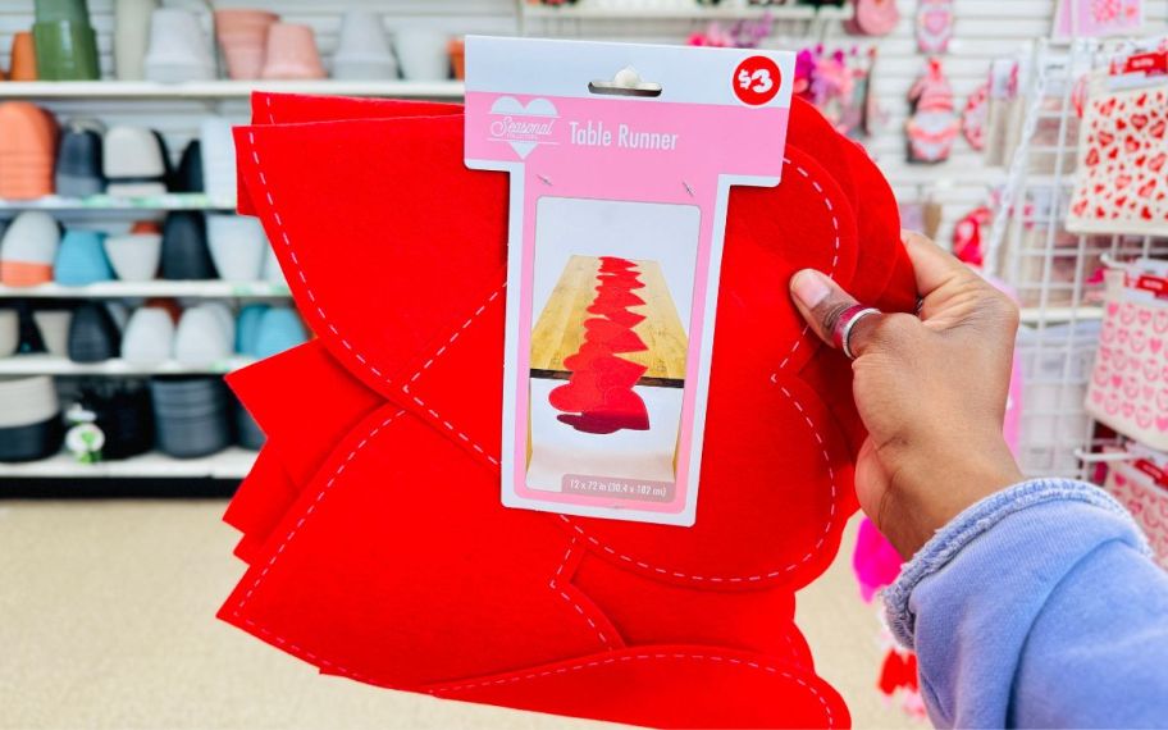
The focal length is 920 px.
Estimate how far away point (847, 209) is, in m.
0.390
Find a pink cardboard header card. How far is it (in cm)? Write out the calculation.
Position in the image: (615, 256)
Opposite edges: (596, 514), (634, 45)
Apparent size = √((634 − 596)² + (514 − 45)²) = 471 px
Real size ≈ 20.0 cm
Depth = focal length × real size ÷ apparent size = 920 × 20.0 ÷ 471 = 39.1 cm
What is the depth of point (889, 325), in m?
0.384
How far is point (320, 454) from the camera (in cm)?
43.3
